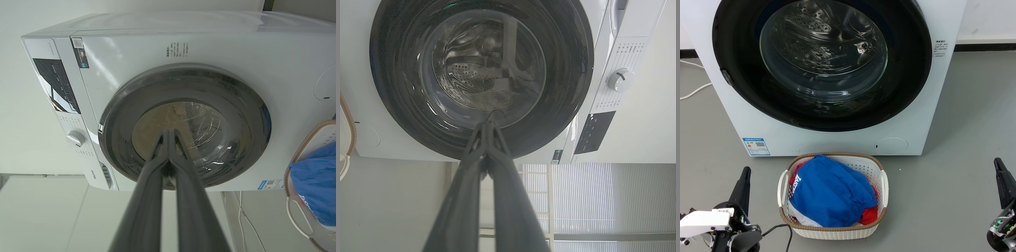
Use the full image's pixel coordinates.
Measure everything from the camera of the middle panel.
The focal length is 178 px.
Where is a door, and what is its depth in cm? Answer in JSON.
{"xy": [392, 81], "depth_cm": 41.6}
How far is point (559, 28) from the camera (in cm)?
34.6
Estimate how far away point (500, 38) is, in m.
0.41
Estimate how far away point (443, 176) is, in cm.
174.1
